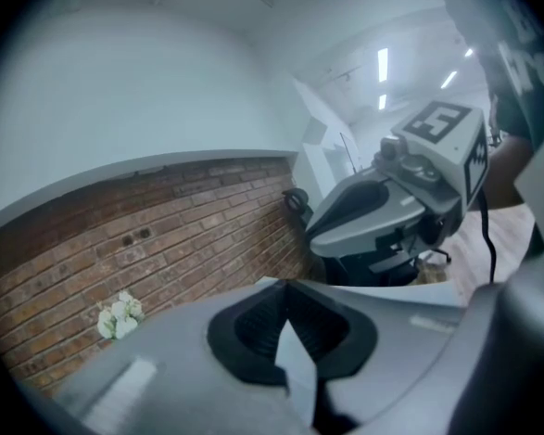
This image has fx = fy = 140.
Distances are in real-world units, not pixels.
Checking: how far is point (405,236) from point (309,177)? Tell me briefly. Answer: They're about 107.7 centimeters apart.
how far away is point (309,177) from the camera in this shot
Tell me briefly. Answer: 109.3 centimeters.
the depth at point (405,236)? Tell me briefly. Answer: Around 9.1 centimeters.
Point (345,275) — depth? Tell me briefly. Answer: About 71.7 centimeters from the camera.
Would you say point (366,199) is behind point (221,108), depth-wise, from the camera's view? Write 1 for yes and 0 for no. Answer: 0
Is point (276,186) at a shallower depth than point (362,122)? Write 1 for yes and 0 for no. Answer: 1
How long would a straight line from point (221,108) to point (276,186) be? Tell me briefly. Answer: Estimated: 61.3 centimeters.
